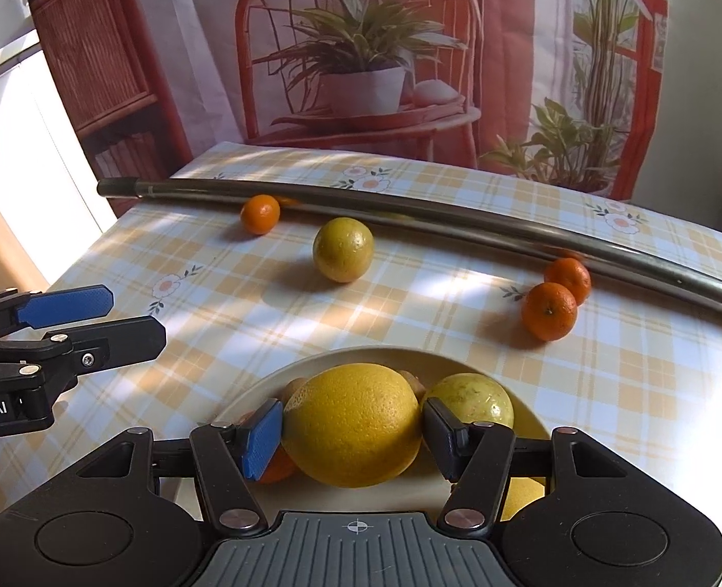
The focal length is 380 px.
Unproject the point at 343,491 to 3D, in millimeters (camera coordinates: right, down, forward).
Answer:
(-9, 103, 181)

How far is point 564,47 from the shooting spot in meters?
0.551

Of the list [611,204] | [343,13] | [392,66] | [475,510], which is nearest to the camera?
[475,510]

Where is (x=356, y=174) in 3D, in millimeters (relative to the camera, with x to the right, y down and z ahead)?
(-4, -136, 425)

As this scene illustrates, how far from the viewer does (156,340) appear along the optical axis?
0.474ft

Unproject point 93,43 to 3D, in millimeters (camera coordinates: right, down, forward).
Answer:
(-431, -419, 406)

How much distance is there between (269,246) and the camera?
345mm

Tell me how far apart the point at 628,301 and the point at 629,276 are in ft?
0.066

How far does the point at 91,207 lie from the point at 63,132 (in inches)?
11.31

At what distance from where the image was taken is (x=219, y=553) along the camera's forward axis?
0.045m

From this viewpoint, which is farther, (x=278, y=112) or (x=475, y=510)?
(x=278, y=112)

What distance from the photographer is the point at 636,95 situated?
1.993 feet

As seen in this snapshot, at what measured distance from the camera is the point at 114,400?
24.0cm

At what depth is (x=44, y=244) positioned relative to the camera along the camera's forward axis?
901 mm

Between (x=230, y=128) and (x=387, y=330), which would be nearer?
(x=387, y=330)

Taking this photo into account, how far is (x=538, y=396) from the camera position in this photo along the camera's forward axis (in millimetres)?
210

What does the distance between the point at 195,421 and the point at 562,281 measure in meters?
0.265

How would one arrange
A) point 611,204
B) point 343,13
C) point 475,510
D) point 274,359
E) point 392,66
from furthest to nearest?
point 392,66
point 343,13
point 611,204
point 274,359
point 475,510

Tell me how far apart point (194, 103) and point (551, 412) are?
65.6 centimetres

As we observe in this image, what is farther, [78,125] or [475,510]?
[78,125]

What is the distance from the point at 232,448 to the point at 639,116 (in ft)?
3.248

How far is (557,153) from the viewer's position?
0.720 m

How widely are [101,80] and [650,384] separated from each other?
79.8 centimetres
